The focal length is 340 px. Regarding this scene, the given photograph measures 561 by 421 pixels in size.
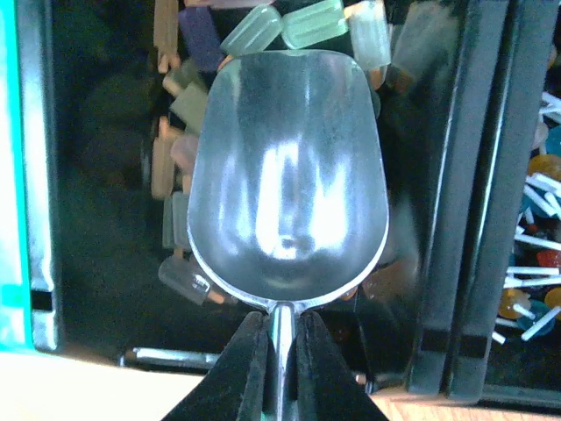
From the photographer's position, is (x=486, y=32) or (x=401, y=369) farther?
(x=401, y=369)

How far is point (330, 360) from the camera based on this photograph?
2.59 inches

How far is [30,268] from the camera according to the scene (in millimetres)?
97

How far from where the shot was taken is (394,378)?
10.5 cm

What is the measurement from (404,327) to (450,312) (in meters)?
0.016

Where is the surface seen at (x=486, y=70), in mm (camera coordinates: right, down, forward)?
(47, -32, 78)

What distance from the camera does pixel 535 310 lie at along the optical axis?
6.05 inches

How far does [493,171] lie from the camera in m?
0.081

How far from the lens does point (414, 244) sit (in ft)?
0.322

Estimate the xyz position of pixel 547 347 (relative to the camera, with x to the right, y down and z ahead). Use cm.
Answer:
(12.0, 6.2, 15.3)

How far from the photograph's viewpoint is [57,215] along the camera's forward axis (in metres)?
0.096

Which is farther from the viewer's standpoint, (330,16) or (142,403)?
(142,403)

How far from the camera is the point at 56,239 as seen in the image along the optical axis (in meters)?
0.096

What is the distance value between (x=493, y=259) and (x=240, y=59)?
0.102 metres

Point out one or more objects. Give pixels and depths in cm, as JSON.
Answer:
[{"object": "candies", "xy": [288, 24], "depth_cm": 13.9}, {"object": "metal scoop", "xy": [288, 174], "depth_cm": 11.1}]

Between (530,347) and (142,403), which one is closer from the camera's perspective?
(530,347)

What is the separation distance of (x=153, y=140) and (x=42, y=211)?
2.69 inches
